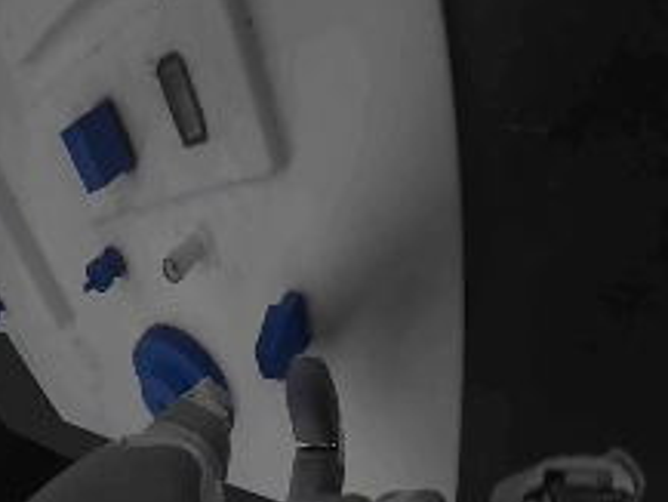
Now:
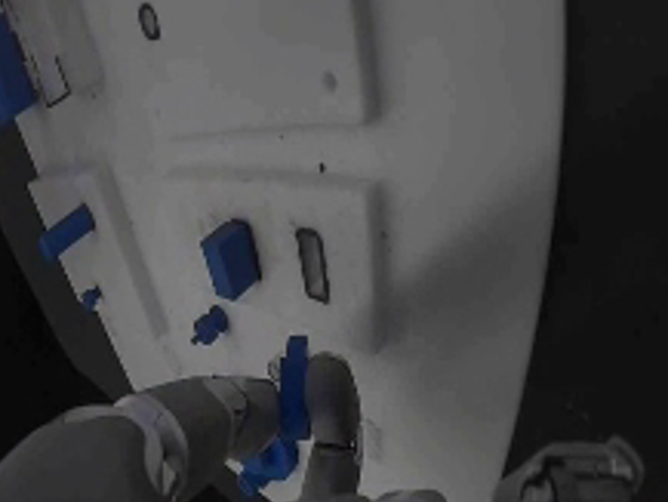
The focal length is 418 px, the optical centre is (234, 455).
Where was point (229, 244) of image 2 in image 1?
[89, 120]
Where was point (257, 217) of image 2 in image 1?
[117, 85]
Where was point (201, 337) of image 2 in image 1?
[95, 283]
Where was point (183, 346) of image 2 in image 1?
[90, 326]
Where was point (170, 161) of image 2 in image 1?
[33, 94]
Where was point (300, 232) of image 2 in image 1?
[160, 66]
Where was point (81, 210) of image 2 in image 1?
out of view
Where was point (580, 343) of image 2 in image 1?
[508, 36]
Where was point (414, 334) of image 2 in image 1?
[314, 132]
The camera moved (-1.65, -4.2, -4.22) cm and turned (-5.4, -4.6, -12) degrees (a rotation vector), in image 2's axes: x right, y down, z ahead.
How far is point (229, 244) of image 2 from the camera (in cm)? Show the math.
In image 1: (89, 120)
Lens distortion: too large to triangulate
Depth ~ 15.3 cm
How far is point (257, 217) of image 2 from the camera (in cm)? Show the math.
In image 1: (117, 85)
Lens distortion: too large to triangulate
Depth ~ 14.9 cm
